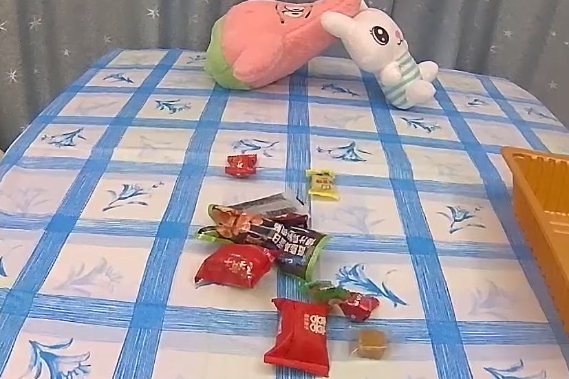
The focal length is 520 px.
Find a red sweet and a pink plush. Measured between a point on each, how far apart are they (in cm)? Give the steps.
Red sweet: at (301, 333), depth: about 36.1 cm
Pink plush: at (263, 38), depth: about 65.7 cm
Difference in the image plane: about 36.3 cm
Depth difference = 65.7 - 36.1 = 29.6 cm
Straight-line distance = sqrt(difference in the image plane^2 + depth difference^2) = sqrt(36.3^2 + 29.6^2) = 46.8 cm
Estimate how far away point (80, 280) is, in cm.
40.1
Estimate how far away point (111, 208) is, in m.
0.480
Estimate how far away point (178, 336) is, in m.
0.372
